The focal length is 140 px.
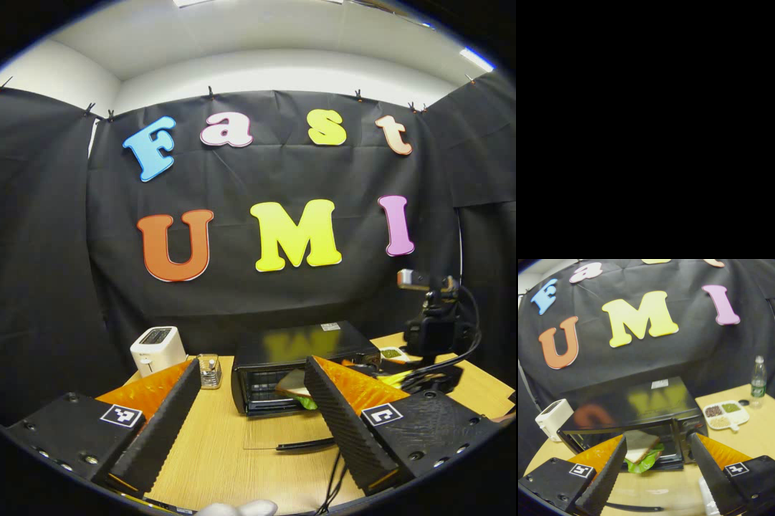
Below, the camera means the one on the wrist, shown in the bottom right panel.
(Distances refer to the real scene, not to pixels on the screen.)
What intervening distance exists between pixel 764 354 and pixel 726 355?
294mm

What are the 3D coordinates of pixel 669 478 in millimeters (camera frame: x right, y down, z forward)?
(54, 273, 265)

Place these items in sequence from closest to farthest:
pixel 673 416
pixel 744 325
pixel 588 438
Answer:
pixel 673 416 < pixel 588 438 < pixel 744 325

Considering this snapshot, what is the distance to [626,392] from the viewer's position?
0.41 metres

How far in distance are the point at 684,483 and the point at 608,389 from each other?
0.56 meters

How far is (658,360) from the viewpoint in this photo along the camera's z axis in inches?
23.45

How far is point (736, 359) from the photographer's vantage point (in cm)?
55.8

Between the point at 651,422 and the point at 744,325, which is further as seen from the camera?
the point at 744,325

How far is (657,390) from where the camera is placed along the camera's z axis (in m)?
0.36

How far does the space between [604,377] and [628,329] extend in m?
0.29

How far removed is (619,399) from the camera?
0.37 m

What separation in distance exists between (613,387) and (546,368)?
0.44m

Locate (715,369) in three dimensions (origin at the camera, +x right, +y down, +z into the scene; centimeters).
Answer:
(34.2, -10.5, 58.6)

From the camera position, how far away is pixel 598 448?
0.12m

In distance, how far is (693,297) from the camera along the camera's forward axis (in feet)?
1.56

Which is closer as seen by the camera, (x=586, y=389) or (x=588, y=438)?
(x=588, y=438)

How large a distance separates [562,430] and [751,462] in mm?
362

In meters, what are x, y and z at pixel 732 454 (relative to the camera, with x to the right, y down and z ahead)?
(0.075, 0.068, 0.082)

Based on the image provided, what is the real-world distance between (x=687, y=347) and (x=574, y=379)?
1.985ft

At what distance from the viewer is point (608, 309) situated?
0.52m

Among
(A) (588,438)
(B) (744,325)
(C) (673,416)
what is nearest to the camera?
(C) (673,416)

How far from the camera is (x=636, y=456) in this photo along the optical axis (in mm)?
285

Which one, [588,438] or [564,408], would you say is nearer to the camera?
[588,438]
